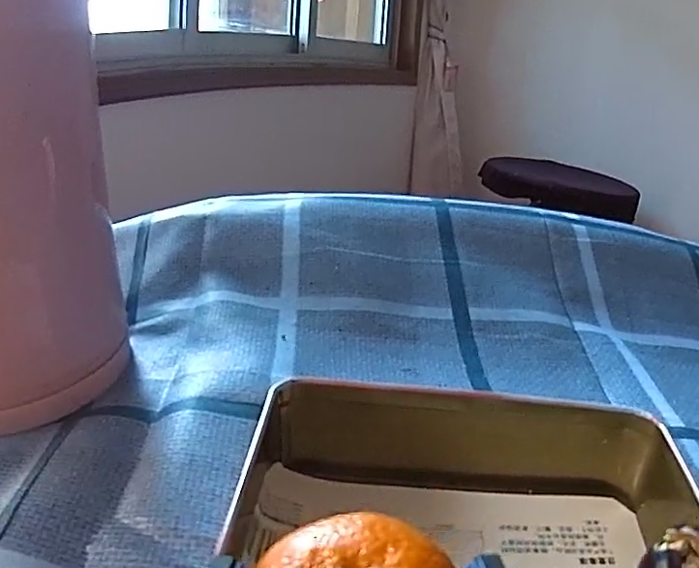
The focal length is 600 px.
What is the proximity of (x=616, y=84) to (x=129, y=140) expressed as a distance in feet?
6.408

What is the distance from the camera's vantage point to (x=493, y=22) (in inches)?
93.69

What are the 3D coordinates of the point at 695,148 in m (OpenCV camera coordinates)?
(1.414, -0.640, 2.137)

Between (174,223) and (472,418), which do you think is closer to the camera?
(472,418)

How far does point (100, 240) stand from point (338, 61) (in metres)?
1.785

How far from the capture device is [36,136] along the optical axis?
241 millimetres

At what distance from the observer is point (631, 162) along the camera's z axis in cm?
229.1

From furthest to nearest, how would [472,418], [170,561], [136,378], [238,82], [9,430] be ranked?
[238,82] → [136,378] → [9,430] → [472,418] → [170,561]

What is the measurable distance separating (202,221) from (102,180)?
0.103 m

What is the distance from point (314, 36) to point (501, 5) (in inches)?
40.30

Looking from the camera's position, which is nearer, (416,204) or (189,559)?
(189,559)

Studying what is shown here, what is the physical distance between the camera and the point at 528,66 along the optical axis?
237.7 cm

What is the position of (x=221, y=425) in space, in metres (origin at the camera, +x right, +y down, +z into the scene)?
(-0.058, 0.062, 0.255)

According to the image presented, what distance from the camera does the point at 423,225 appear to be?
1.327 feet

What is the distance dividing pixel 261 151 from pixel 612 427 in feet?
4.957

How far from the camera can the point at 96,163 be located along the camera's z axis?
0.939 feet

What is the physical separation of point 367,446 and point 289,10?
5.861 feet

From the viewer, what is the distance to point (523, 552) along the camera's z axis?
192 millimetres

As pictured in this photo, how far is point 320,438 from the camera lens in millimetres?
222

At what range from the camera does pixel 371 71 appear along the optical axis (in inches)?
79.87

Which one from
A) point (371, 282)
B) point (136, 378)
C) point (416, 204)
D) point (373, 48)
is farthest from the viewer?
point (373, 48)

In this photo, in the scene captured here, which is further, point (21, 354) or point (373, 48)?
point (373, 48)

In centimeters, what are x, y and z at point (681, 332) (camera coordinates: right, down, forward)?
(23.2, 2.4, 37.0)
